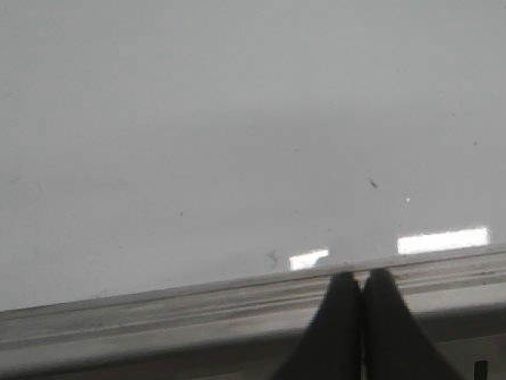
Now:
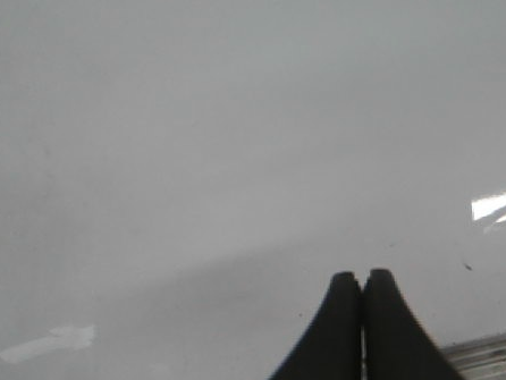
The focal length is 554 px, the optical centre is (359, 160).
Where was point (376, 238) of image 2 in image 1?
[280, 140]
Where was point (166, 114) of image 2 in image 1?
out of view
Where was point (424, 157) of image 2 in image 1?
[346, 60]
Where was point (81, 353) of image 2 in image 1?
out of view
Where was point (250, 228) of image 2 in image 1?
[140, 108]
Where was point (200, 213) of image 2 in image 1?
[85, 83]
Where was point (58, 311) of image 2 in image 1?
out of view
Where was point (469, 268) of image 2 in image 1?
[374, 184]
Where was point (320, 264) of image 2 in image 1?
[214, 160]
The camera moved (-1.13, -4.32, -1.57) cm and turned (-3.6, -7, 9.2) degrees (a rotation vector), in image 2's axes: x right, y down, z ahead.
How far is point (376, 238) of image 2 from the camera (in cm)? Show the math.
Same point in image 1: (280, 140)
Lens distortion: small
With the camera's turn undone = (280, 140) rotated by (3.6, 7, -9.2) degrees = (343, 113)
Disparity in y = 113 - 238 = -125 px
Pixels from centre = 113 - 160 = -47 px
Depth = (focal length × move down - pixels from centre × move ahead) / disparity = (554 × (-4.32) - (-47) × (-1.57)) / (-125) = (-2393.28 - 73.79) / (-125) = -2467.07 / (-125) = 19.7 cm
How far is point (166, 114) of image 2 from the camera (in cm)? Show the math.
Same point in image 1: out of view, so can't triangulate
Depth by eye ≈ 20.6 cm
